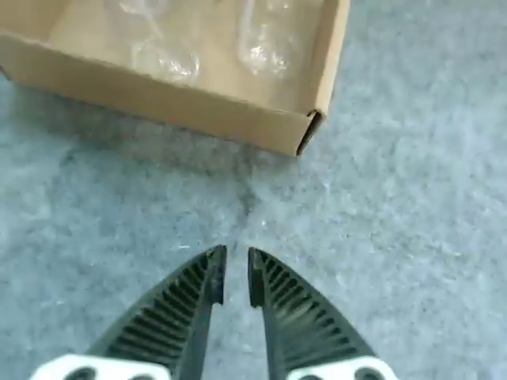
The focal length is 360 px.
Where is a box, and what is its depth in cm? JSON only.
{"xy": [198, 111], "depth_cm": 16.4}
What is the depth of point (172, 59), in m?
0.196
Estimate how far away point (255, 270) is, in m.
0.110
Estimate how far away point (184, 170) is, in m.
0.175
